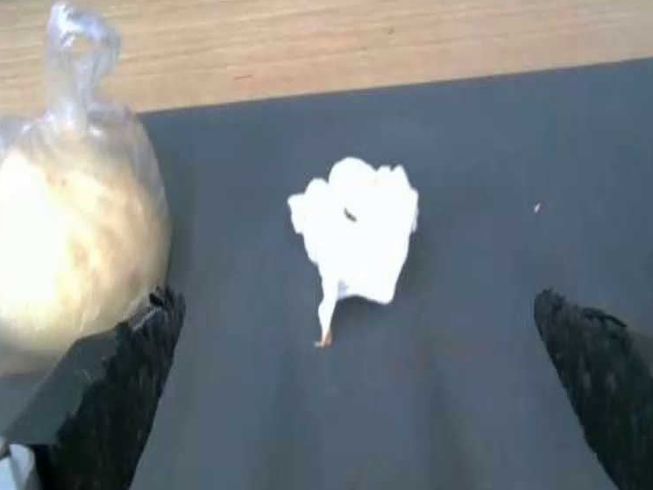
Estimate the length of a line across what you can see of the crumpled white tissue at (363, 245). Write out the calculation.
Physical span ≈ 4.7 cm
Edge pixels: (308, 257), (411, 236)
Apparent span = √((411 - 308)² + (257 - 236)²) = 105 px
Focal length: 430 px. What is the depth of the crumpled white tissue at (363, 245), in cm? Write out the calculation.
Depth = focal length × physical span / apparent span = 430 × 4.7 / 105 = 19.2 cm
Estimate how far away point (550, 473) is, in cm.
16.0
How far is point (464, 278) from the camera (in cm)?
19.9
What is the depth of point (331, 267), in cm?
18.5
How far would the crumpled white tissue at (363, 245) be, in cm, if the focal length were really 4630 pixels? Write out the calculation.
Depth = focal length × physical span / apparent span = 4630 × 4.7 / 105 = 207.2 cm
